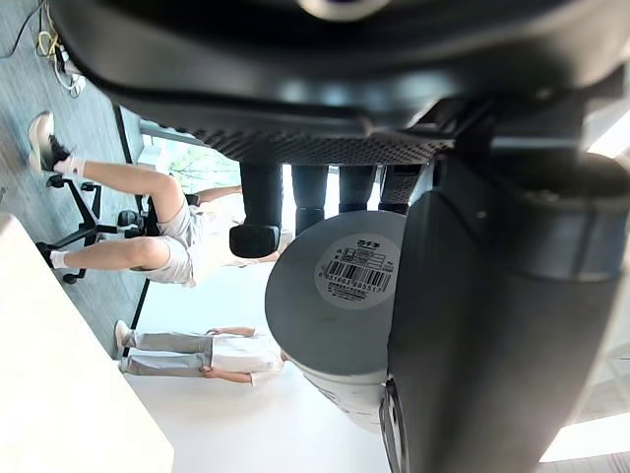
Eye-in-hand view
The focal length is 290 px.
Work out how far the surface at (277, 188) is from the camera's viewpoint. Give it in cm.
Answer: 12.5 centimetres
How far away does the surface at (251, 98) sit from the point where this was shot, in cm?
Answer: 4.7 centimetres
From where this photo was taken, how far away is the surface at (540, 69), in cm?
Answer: 3.9 centimetres
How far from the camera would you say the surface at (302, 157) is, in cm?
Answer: 8.4 centimetres
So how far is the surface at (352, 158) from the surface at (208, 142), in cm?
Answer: 3.7 centimetres
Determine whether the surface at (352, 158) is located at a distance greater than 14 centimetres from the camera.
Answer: no
